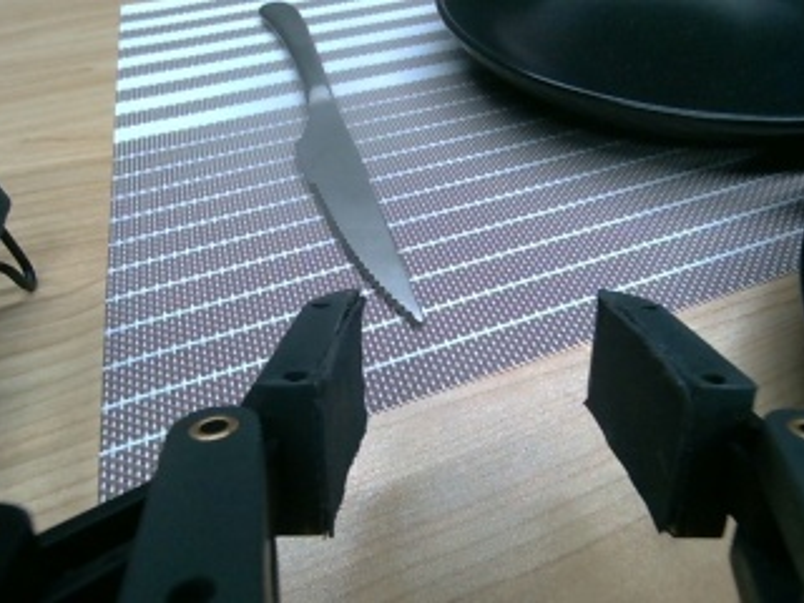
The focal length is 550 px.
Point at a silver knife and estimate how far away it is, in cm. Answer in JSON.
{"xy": [325, 152], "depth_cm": 20.2}
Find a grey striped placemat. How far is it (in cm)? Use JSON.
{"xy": [543, 209], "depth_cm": 18.1}
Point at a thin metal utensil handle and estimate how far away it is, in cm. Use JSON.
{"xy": [297, 33], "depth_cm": 26.6}
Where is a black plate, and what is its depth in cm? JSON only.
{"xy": [714, 69], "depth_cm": 22.6}
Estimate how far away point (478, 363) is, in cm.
14.1
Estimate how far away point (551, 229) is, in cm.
17.4
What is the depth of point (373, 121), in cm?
21.8
